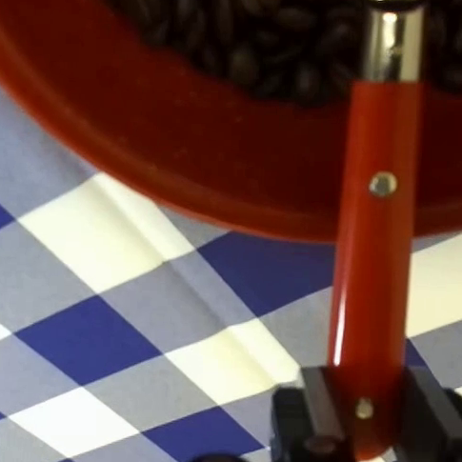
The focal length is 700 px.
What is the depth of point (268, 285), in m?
0.26
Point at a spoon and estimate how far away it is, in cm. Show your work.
Location: (374, 251)
Opposite edges: (338, 223), (412, 228)
Apparent size = √((412 - 338)² + (228 - 223)²) = 74 px
True size ≈ 1.6 cm
Distance from the camera = focal length · true size / apparent size = 700 · 1.6 / 74 = 15.1 cm
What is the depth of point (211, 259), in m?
0.25
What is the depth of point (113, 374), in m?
0.30
